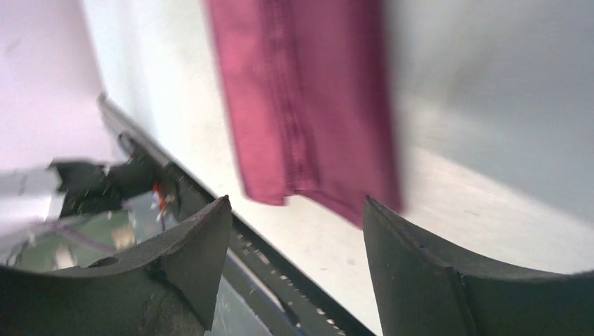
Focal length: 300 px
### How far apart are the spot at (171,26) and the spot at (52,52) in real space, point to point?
Roughly 45.9 centimetres

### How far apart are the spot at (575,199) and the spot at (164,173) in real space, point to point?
Roughly 49.1 centimetres

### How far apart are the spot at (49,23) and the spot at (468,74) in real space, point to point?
Roughly 75.7 centimetres

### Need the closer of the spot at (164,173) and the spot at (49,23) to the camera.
The spot at (164,173)

